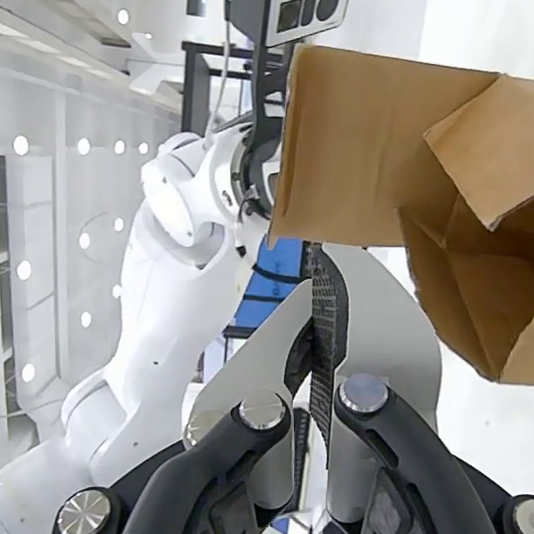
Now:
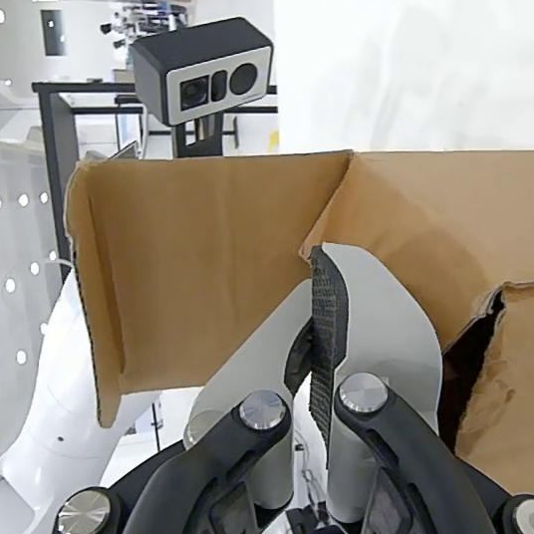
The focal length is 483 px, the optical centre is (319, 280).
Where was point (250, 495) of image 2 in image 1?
on the gripper
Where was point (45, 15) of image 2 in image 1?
out of view
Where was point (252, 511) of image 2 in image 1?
on the gripper
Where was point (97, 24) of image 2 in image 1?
out of view
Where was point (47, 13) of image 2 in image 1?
out of view
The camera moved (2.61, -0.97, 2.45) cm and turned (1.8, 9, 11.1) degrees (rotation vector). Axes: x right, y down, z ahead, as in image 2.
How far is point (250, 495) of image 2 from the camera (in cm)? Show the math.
Same point in image 1: it moves with the camera, so can't triangulate
Depth by eye ≈ 8.8 cm
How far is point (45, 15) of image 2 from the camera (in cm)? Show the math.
Same point in image 1: out of view, so can't triangulate
Depth by eye ≈ 473.7 cm
